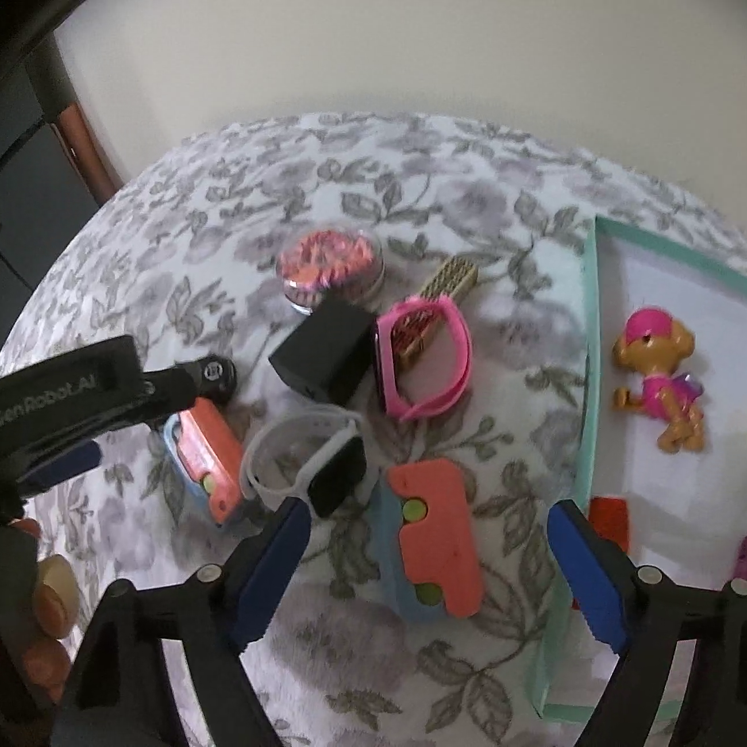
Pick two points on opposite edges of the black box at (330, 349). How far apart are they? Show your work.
Real size ≈ 4.4 cm
Opposite edges: (295, 328), (366, 372)
Apparent size = √((366 − 295)² + (372 − 328)²) = 84 px
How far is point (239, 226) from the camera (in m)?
0.263
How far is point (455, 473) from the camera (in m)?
0.148
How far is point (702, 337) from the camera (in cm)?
18.9
